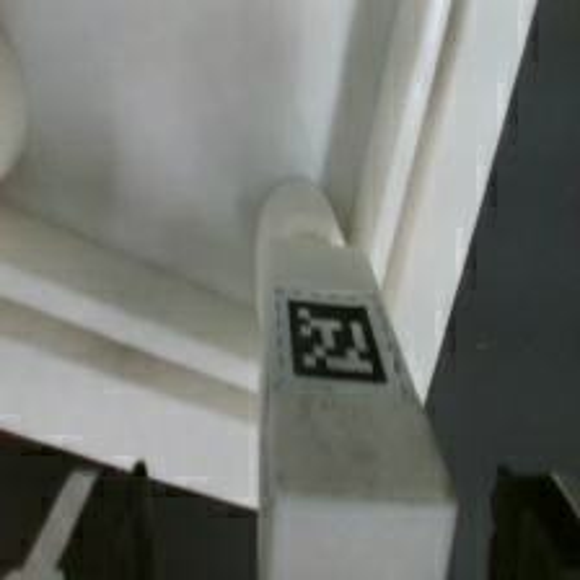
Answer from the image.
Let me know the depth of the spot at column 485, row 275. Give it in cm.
17.8 centimetres
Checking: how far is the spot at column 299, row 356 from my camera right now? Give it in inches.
3.3 inches
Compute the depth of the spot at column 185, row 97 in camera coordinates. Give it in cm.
14.5 centimetres
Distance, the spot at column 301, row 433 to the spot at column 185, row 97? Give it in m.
0.099 metres
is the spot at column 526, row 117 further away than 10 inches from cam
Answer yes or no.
No
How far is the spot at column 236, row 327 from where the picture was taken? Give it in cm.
14.9 centimetres
